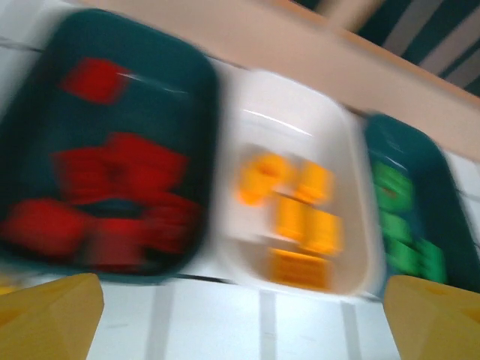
Q1. How far away from the fingertips is the yellow-orange lego at (298, 270)?
A1. about 21.0 centimeters

Q2. How far away from the fingertips is the white container at (274, 114)?
A2. about 31.0 centimeters

Q3. How far away from the fingertips is the teal container at (167, 105)?
A3. about 28.2 centimeters

